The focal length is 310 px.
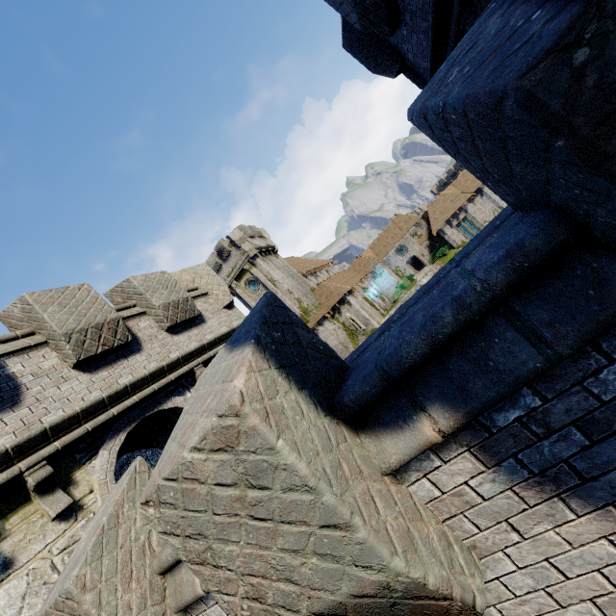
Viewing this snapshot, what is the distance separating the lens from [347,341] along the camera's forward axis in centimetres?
3550

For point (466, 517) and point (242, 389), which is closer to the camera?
point (242, 389)

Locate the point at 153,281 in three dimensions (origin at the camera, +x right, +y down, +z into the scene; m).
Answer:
(-4.54, -0.78, 9.05)

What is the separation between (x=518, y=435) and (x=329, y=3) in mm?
8634

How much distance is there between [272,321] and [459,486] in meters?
1.60

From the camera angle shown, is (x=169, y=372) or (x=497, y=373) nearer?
(x=497, y=373)

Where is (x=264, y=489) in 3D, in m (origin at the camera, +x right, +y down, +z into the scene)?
(-0.24, 0.98, 1.67)

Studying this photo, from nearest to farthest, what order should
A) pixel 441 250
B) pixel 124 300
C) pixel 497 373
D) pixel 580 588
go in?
pixel 497 373
pixel 580 588
pixel 124 300
pixel 441 250

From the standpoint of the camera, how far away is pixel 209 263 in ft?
122

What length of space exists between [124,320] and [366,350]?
298 inches

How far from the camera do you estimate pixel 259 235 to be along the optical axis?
39469mm

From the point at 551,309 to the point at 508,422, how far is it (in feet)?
2.10

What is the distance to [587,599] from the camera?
68.2 inches

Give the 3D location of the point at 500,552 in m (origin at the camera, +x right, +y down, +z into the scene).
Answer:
(1.15, 1.47, 1.85)

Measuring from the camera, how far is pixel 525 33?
1.08 m

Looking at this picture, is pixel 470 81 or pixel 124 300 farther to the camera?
pixel 124 300

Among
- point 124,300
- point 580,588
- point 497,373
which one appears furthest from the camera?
point 124,300

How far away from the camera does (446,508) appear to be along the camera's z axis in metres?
1.90

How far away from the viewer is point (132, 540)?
3.31 meters

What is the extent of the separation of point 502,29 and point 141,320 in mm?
9009

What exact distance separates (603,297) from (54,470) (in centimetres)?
763

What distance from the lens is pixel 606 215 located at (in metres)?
1.10

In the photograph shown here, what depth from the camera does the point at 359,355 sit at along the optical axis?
275 centimetres
